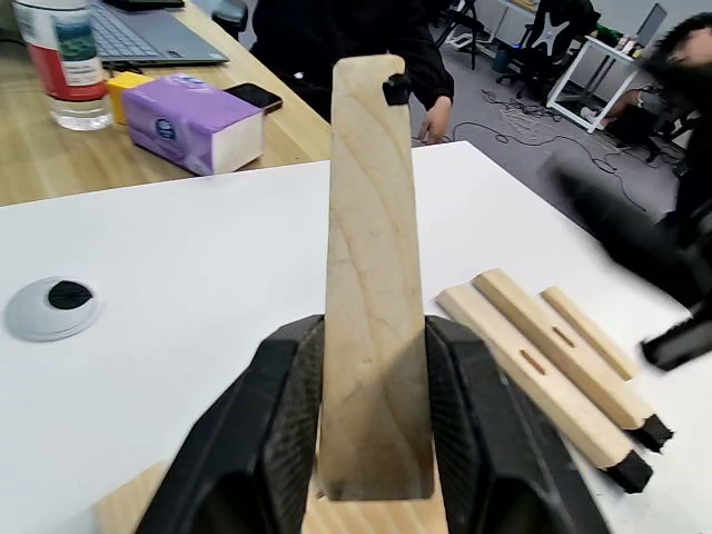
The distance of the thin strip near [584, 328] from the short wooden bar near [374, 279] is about 0.400 metres.
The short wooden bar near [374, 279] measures 0.026 metres across.
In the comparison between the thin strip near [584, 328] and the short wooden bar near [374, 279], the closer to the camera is the short wooden bar.
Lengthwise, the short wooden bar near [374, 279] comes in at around 0.139 metres.
